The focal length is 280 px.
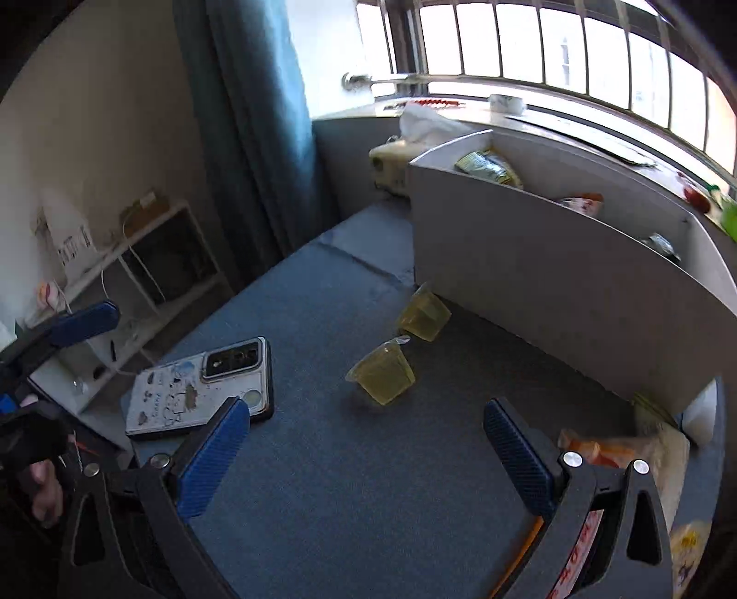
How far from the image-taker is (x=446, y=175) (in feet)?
0.55

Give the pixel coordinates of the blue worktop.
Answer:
(346, 484)

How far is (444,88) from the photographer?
2.359ft

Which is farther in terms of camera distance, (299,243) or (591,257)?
(299,243)

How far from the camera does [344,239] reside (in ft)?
1.12

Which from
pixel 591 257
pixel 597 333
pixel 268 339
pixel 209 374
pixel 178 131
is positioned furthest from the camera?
pixel 178 131

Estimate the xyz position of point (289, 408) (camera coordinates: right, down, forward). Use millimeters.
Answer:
(-54, 66, 197)

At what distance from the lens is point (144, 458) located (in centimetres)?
17.1

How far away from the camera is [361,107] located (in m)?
0.62

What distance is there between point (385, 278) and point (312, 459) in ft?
0.59

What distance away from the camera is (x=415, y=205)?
20.4cm

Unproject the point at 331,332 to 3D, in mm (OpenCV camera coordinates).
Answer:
(-27, 11, 241)

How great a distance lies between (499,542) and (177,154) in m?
1.12

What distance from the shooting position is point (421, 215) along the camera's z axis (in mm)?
207

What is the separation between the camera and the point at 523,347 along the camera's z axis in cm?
20.0

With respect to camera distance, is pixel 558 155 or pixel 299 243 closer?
pixel 558 155

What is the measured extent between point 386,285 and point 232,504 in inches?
9.07

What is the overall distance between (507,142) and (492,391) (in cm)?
29.7

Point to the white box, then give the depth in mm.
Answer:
(553, 277), 152 mm
